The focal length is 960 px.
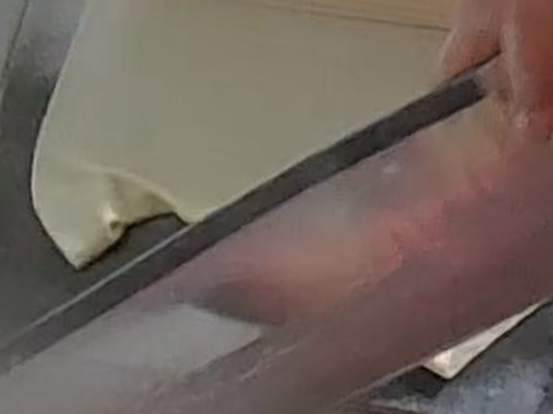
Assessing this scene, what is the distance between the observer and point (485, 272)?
42.6 cm

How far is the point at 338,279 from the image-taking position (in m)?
0.435

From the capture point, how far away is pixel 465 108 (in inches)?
15.70

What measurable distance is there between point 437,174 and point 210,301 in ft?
0.399

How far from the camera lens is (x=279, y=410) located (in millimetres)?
466

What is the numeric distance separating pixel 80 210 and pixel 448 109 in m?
0.257

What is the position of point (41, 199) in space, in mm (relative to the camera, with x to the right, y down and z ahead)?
(-136, -4, 590)

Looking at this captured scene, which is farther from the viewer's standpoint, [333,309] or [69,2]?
[69,2]

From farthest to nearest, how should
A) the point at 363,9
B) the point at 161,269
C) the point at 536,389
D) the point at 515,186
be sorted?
1. the point at 363,9
2. the point at 536,389
3. the point at 161,269
4. the point at 515,186

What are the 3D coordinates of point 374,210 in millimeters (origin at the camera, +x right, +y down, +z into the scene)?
(43, 2, 422)

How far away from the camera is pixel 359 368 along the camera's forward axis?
44.8 centimetres

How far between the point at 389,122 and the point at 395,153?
14 mm

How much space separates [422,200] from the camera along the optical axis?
0.418 m

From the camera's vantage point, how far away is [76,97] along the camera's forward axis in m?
0.605

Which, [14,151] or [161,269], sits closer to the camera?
[161,269]

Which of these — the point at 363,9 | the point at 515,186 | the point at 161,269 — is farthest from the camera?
the point at 363,9

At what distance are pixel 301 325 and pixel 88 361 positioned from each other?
0.112 metres

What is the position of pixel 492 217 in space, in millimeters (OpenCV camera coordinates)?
(95, 5, 416)

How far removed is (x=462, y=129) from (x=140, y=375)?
0.654 feet

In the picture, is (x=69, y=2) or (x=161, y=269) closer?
(x=161, y=269)

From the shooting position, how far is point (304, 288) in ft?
1.438

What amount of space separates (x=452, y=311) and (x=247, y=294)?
95 millimetres

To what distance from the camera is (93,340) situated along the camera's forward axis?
18.82 inches
